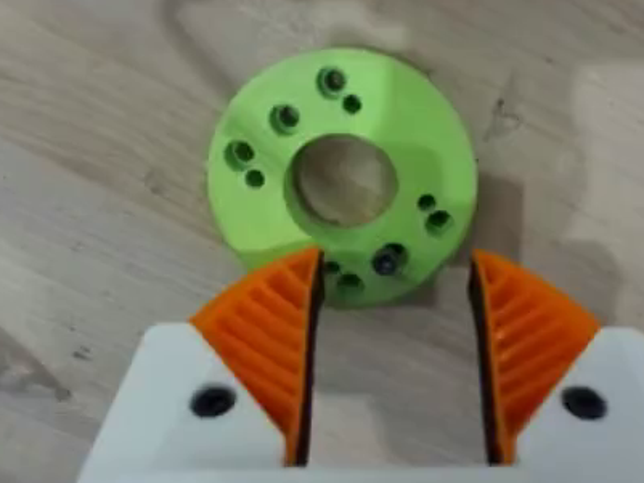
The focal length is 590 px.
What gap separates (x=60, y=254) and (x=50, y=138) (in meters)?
0.04

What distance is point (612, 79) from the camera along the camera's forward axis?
190 mm

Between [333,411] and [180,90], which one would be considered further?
[333,411]

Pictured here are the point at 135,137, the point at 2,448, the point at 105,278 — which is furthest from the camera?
the point at 2,448

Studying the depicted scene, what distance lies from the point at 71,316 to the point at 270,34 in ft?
0.45

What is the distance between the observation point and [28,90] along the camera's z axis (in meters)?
0.22

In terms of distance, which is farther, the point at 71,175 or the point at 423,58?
the point at 71,175

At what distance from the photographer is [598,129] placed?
19.6cm

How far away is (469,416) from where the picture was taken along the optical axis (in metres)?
0.24

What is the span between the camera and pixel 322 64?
0.18 metres

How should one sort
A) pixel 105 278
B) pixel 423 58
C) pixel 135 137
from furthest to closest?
pixel 105 278 → pixel 135 137 → pixel 423 58

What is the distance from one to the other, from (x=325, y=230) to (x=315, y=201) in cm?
1.4

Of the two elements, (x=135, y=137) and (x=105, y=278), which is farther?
(x=105, y=278)

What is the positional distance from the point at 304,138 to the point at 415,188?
3.9cm

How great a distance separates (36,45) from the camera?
0.691 ft

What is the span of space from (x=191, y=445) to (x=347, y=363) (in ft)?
0.37

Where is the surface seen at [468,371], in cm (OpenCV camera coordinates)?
(6.0, 5.4, 23.6)

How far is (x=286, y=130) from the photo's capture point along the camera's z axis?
19.5 centimetres

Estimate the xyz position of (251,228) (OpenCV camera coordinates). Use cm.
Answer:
(-2.4, -0.4, 20.3)

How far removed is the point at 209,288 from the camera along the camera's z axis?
236 millimetres

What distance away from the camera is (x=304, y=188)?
21.6 cm

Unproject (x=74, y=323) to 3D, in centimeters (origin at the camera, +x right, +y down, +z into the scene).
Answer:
(-9.9, 3.3, 24.9)

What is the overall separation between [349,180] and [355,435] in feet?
0.37
